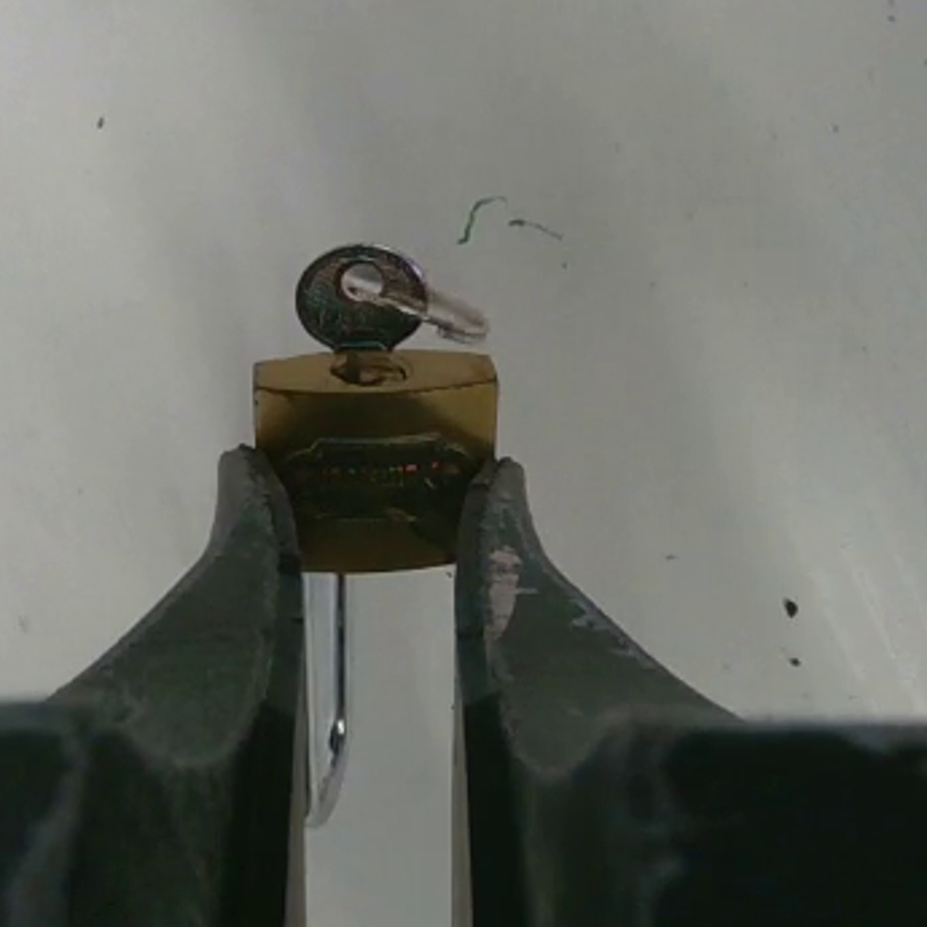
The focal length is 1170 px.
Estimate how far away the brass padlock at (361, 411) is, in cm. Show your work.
Real span ≈ 2.9 cm
Edges: (256, 411), (495, 411)
Apparent span = 495 − 256 = 239 px
Depth = focal length × real span ÷ apparent span = 1170 × 2.9 ÷ 239 = 14.2 cm
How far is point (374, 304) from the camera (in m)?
0.143
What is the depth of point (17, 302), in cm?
23.8
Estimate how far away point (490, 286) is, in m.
0.200
